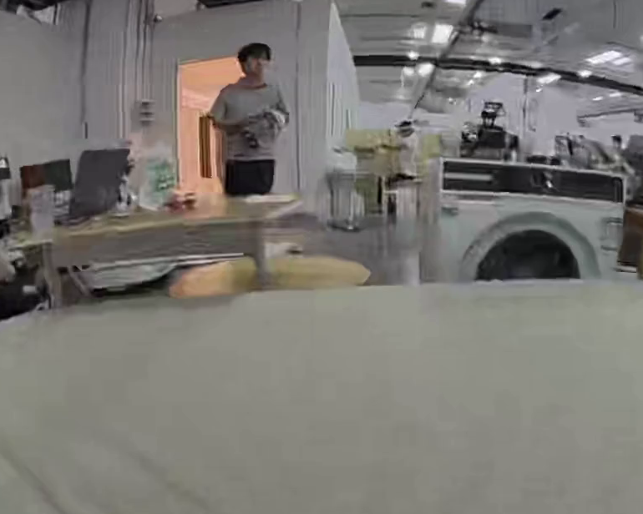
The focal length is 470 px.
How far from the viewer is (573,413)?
1.417 feet

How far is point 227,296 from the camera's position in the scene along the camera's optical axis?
106.3cm

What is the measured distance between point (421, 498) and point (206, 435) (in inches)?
9.39

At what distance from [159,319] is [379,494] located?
69.6cm

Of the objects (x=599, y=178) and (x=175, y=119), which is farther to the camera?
(x=175, y=119)

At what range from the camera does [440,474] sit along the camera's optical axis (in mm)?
357

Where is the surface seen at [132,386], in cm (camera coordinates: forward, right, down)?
(61.1, -26.2, 15.3)

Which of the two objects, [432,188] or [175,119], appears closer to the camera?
[432,188]

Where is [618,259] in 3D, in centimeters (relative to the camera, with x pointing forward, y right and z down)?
(129.5, 90.5, -3.6)

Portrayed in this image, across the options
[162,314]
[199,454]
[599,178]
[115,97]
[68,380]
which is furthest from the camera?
[115,97]

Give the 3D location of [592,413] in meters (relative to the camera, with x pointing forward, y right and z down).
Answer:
(0.427, 0.286, 0.159)

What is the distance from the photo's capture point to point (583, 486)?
312 mm

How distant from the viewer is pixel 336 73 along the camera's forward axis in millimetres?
6370

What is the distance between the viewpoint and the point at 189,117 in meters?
6.08

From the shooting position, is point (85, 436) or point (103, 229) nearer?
point (85, 436)

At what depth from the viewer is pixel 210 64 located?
5.98 meters

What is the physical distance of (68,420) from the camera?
0.53 meters

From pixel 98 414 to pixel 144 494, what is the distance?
0.657 feet

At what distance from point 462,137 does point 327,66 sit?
3.94 meters

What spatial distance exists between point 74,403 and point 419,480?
1.539 feet

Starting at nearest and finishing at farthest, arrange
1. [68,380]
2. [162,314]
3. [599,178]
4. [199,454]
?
[199,454] < [68,380] < [162,314] < [599,178]

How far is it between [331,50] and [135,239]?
5.54 meters

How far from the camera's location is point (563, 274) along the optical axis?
4.463 feet
